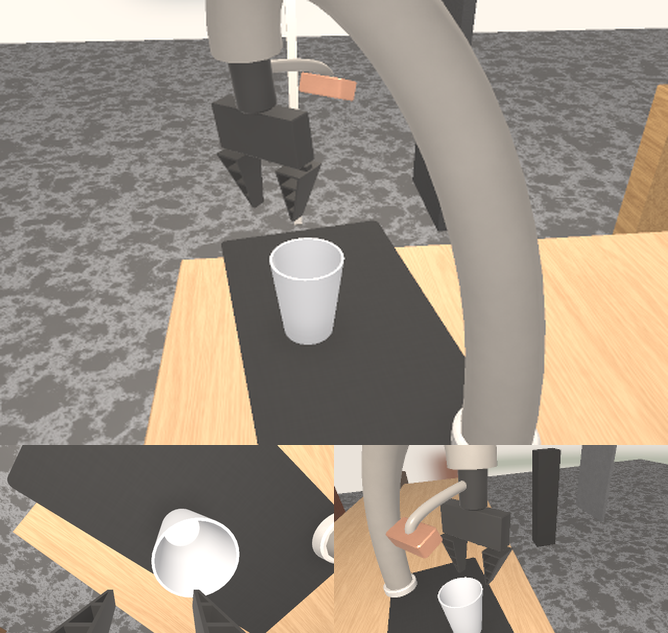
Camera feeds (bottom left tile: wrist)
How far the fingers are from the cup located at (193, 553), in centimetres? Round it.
15 centimetres
